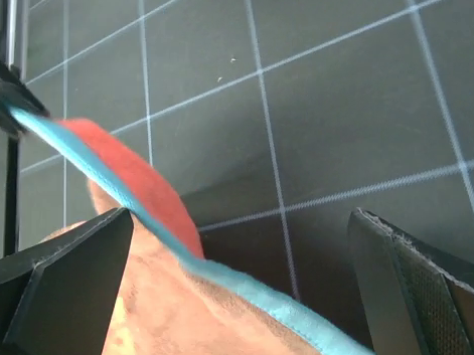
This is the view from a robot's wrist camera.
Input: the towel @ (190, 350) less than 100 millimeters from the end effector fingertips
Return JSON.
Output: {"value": false}
